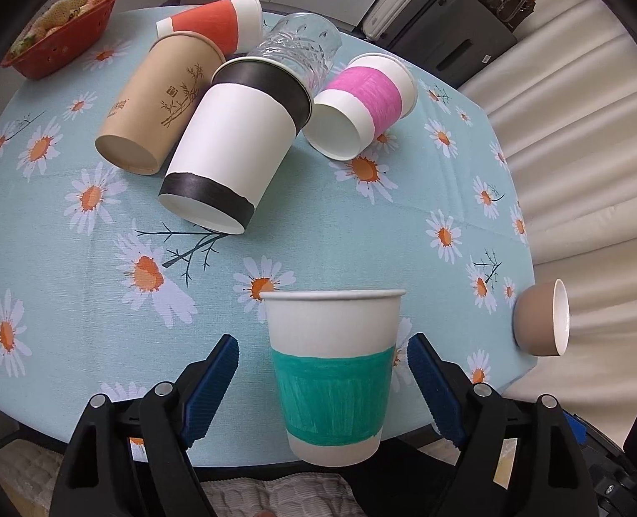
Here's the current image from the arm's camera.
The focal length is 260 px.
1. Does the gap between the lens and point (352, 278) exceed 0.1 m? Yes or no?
yes
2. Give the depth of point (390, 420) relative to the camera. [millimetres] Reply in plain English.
Measured from the camera, point (390, 420) is 166 mm away.
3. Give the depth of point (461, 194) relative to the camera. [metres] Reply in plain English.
The camera is separated from point (461, 194) by 0.264 m.
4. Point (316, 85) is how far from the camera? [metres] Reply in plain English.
Point (316, 85) has a depth from the camera of 0.161 m.
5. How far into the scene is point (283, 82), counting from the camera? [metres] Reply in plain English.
Point (283, 82) lies at roughly 0.118 m from the camera.
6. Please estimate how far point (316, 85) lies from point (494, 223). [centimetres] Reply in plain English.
The distance of point (316, 85) from point (494, 223) is about 27.7 cm.
